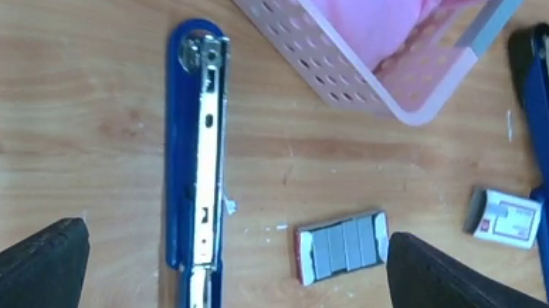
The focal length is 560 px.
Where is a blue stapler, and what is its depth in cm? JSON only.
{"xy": [197, 46], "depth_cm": 32.2}
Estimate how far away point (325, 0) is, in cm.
32.1
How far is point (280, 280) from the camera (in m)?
0.382
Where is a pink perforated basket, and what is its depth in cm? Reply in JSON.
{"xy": [413, 84], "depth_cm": 33.2}
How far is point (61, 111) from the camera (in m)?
0.316
